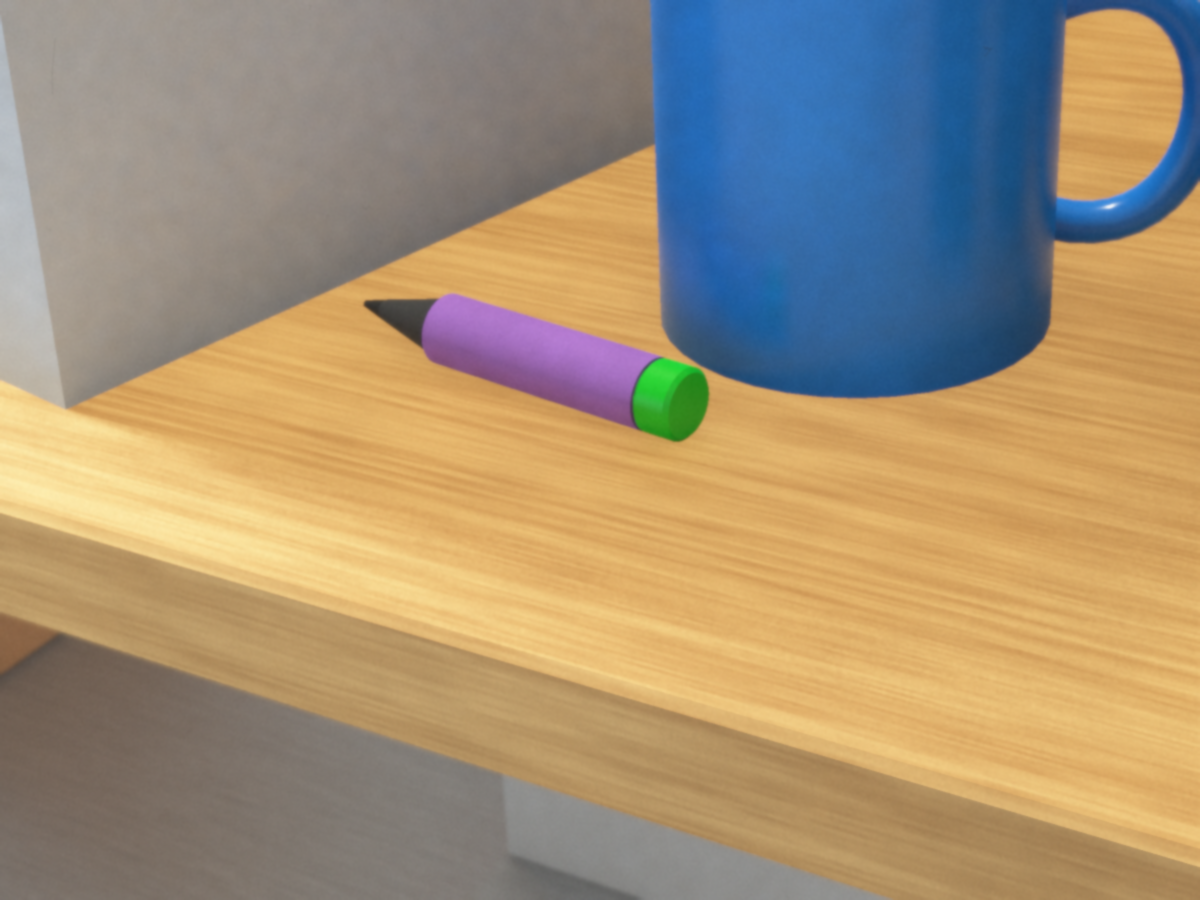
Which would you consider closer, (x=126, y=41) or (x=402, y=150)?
(x=126, y=41)

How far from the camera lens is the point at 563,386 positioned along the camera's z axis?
20.46 inches

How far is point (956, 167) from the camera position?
50.6cm

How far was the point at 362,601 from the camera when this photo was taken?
0.461m

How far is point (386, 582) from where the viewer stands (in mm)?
467

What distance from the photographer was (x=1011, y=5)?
0.496m

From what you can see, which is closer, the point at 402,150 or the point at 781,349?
the point at 781,349

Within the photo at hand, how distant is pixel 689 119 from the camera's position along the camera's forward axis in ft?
1.702

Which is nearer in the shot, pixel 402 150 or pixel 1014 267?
pixel 1014 267

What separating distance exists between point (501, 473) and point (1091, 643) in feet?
0.435

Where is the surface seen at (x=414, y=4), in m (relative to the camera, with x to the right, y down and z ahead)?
(-0.045, -0.109, 0.584)

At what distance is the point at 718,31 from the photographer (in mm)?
501

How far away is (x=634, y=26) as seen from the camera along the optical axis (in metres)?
0.649

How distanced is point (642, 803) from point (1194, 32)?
0.216 m

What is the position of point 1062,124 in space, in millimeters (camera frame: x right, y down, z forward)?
(130, -91, 671)

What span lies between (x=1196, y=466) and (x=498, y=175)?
0.698 feet

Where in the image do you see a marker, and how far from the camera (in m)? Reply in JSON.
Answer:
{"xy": [554, 363], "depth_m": 0.520}

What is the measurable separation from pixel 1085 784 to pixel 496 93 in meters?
0.283
